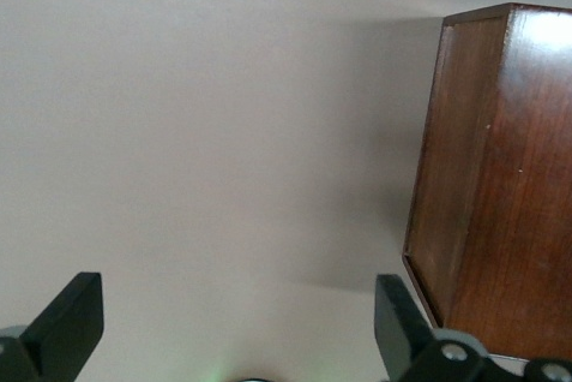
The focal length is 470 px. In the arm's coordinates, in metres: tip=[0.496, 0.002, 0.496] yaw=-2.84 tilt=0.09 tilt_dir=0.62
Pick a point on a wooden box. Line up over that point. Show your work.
Wooden box: pixel (525, 244)
Spot straight below the gripper: (291, 124)
Error right in the image ~ 0.233 m
Error up in the image ~ -0.093 m
Image right, in the arm's axes = (cos(yaw), sin(yaw)) = (cos(-2.84), sin(-2.84)) = (-0.955, -0.297)
Image up, in the arm's axes = (-sin(yaw), cos(yaw)) = (0.297, -0.955)
Move = error right * image right + error up * image up = 0.233 * (-0.955, -0.297) + (-0.093) * (0.297, -0.955) = (-0.250, 0.020) m
New position = tip + move = (0.496, 0.002) + (-0.250, 0.020) = (0.246, 0.022) m
Distance to move = sqrt((-0.250)**2 + 0.020**2) = 0.251 m
Lined up before moving (within 0.02 m)? 0.251 >= 0.02, so no
